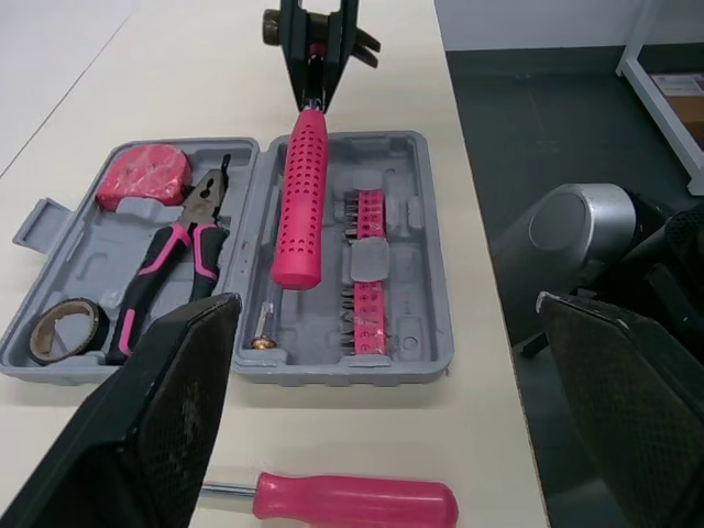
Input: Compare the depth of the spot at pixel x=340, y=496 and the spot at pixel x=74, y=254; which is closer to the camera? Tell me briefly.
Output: The spot at pixel x=340, y=496 is in front.
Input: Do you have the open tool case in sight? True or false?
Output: True.
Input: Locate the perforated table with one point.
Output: This photo doesn't show any perforated table.
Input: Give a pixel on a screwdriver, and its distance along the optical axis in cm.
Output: x=352, y=501, 17.9 centimetres
